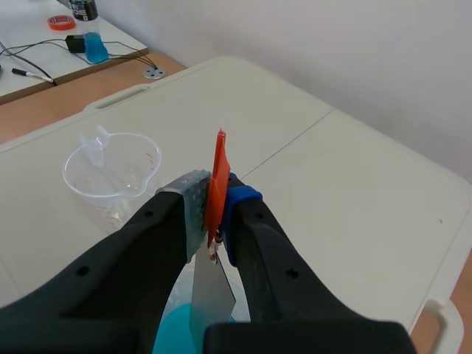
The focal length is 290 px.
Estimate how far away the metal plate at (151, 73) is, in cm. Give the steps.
Real size ~ 7.5 cm
Opposite edges: (143, 73), (166, 73)
Size in pixels = 166 - 143 = 23 px
Depth = focal length * real size / size in pixels = 290 * 7.5 / 23 = 94.6 cm
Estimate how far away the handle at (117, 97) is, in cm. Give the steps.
Real size ~ 12.4 cm
Opposite edges: (84, 111), (148, 85)
Size in pixels = sqrt((148 - 84)**2 + (111 - 85)**2) = 69 px
Depth = focal length * real size / size in pixels = 290 * 12.4 / 69 = 52.1 cm
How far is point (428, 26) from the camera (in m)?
0.491
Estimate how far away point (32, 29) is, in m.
1.069
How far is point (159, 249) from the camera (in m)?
0.087
